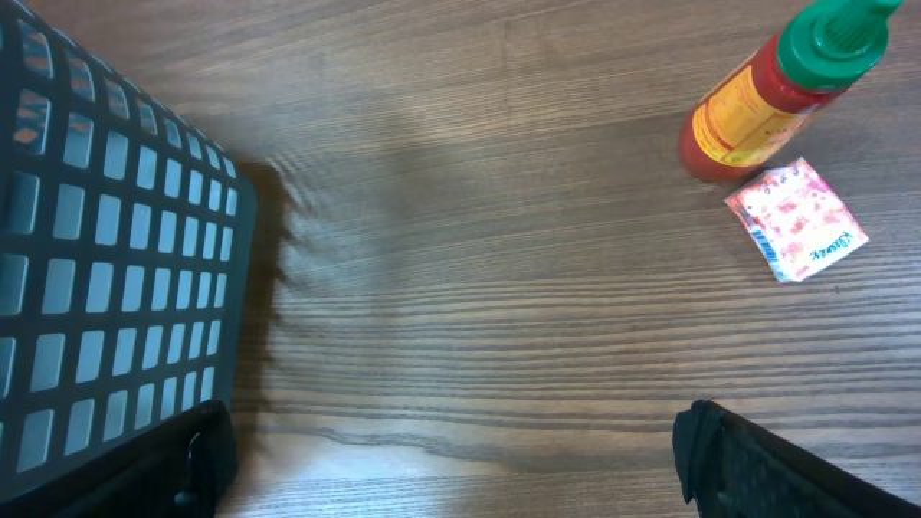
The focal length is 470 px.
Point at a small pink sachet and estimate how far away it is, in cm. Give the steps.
Location: (796, 217)
Opposite edges: (765, 173), (827, 265)
Apparent size = √((827 − 765)² + (265 − 173)²) = 111 px
Real size ≈ 7.5 cm
Distance = focal length × real size / apparent size = 470 × 7.5 / 111 = 31.8 cm
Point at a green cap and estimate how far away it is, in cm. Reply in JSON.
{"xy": [831, 46], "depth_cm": 20.6}
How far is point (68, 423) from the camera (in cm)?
23.6
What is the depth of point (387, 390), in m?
0.385
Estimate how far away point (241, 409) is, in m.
0.405
